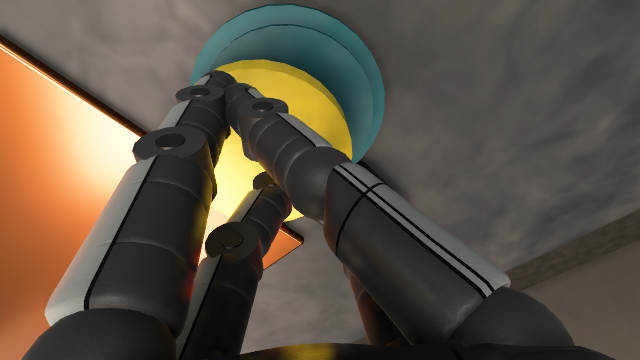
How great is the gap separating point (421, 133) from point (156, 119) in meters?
0.17

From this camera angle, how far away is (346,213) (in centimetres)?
6.2

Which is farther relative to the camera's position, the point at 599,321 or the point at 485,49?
the point at 599,321

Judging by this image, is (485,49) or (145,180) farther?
(485,49)

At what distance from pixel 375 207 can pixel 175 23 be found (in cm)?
15.8

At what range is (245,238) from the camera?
4.00 inches

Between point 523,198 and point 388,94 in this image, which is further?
point 523,198

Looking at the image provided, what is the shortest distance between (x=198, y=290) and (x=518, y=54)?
0.20 m

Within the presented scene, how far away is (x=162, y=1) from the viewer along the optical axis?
0.15 meters

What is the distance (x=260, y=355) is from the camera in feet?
0.13

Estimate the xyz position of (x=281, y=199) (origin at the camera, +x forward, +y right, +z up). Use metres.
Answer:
(0.122, -0.015, -0.008)

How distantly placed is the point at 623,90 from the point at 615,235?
184.8 centimetres

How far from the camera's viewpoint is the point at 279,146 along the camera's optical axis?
8.2 centimetres

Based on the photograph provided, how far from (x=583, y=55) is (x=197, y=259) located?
23.2 cm

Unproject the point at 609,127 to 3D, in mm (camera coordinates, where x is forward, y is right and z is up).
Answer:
(212, 199, 36)

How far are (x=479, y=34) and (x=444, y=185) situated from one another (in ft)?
0.35

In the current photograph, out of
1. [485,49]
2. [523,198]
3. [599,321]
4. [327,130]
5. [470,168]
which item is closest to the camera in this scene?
[327,130]

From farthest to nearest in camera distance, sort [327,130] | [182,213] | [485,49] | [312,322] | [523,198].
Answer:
[312,322] > [523,198] > [485,49] > [327,130] > [182,213]

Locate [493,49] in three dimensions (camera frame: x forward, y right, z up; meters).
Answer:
(0.176, 0.099, 0.074)

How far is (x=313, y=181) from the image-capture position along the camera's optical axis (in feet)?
0.23

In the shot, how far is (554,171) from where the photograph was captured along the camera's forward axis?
233 mm

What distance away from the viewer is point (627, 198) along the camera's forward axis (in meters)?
0.26

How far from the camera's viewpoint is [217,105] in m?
0.10
